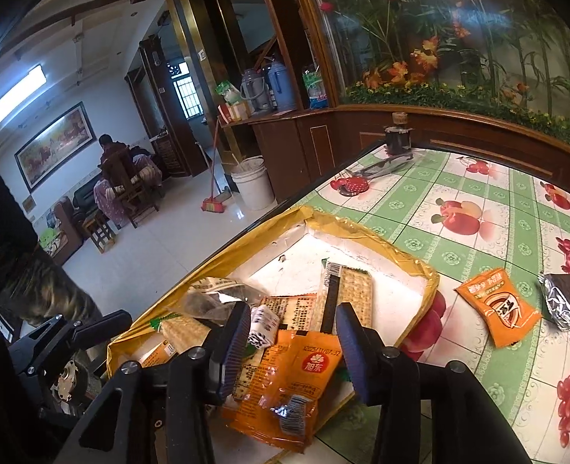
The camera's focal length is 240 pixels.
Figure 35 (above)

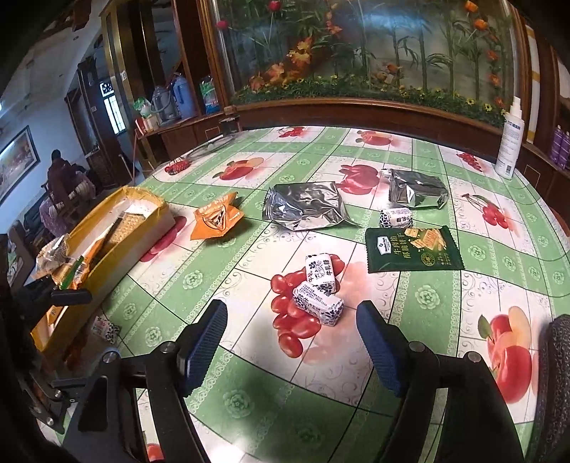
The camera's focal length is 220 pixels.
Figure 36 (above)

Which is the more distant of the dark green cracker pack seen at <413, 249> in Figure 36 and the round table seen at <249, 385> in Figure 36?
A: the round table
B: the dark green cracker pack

B

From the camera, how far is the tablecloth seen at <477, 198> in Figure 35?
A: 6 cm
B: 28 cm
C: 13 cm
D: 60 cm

B

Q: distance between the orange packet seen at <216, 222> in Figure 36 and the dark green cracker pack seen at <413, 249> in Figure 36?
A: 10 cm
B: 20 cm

B

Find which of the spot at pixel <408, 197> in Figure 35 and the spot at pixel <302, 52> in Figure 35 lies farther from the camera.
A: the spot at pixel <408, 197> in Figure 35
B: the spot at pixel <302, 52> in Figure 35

B

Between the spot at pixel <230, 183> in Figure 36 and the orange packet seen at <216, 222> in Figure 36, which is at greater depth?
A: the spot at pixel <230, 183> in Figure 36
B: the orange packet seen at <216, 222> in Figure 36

A

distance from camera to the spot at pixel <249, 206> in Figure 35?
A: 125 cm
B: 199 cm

B

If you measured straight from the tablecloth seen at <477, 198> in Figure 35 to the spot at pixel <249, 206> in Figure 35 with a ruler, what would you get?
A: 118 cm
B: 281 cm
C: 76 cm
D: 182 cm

D

